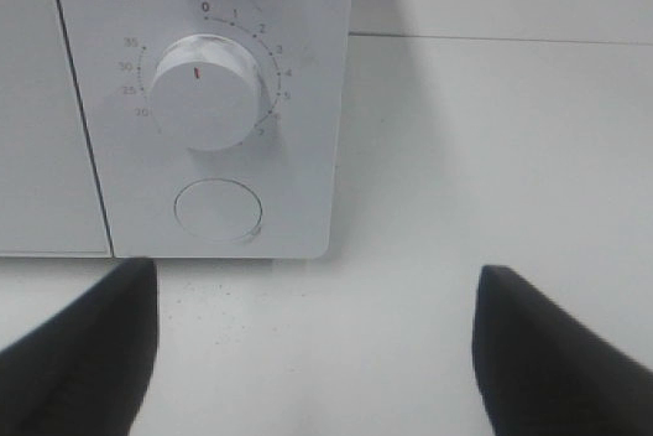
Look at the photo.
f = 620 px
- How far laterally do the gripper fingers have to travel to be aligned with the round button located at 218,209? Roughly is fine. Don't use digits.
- left by thirty-nine millimetres
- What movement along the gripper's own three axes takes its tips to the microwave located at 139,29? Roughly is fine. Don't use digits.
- left by fifty-six millimetres, up by thirty-five millimetres, forward by ninety-eight millimetres
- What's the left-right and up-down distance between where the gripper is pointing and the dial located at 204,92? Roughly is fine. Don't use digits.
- left by thirty-five millimetres, up by seventeen millimetres
